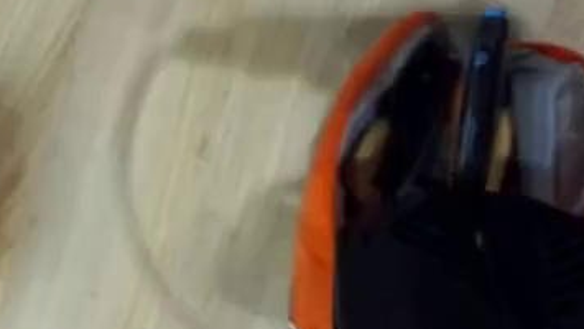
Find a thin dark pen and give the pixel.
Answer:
[479, 101]

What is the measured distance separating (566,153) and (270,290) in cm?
16.4

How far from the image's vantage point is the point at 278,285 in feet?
1.040

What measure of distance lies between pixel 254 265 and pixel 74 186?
4.14 inches

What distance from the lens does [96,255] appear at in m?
0.330

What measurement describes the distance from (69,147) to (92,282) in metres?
0.074

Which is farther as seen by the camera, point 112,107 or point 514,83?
point 112,107

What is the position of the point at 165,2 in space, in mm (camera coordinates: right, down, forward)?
(-65, -84, 313)

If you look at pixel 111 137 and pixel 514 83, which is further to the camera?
pixel 111 137

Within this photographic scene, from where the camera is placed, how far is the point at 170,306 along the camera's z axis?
32.7 centimetres

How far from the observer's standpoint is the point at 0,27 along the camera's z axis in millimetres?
324

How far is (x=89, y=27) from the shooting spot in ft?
1.045

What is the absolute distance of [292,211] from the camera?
31.3 centimetres

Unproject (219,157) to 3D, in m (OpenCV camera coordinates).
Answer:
(-0.038, -0.004, 0.316)

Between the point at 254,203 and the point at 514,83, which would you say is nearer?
the point at 514,83

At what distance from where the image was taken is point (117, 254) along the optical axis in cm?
32.8

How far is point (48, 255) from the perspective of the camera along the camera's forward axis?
333mm

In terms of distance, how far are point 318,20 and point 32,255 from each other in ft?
0.654
